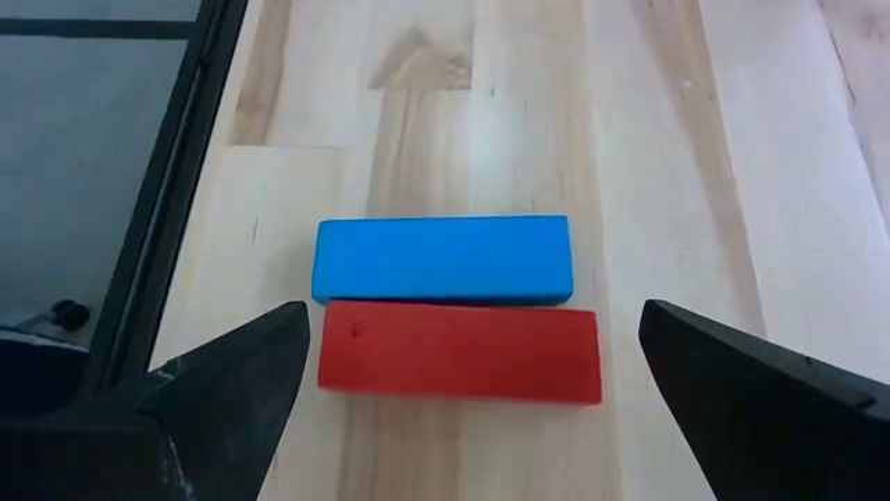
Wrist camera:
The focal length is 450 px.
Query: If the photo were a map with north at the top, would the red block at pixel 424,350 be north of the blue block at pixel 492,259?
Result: no
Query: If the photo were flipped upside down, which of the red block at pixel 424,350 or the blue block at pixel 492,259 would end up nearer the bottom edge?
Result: the blue block
